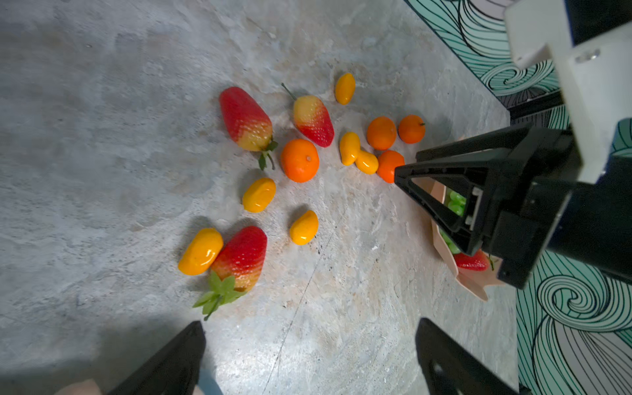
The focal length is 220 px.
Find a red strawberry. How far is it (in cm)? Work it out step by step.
Position in the image: (235, 268)
Edges: (214, 261), (252, 287)
Size in pixels = sqrt((252 - 214)^2 + (287 - 261)^2) = 46 px
True size: about 3.8 cm
Distance from the camera = focal length * true size / size in pixels = 220 * 3.8 / 46 = 18.2 cm
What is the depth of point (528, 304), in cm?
59.1
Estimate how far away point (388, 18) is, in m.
0.369
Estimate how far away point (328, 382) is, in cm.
25.5
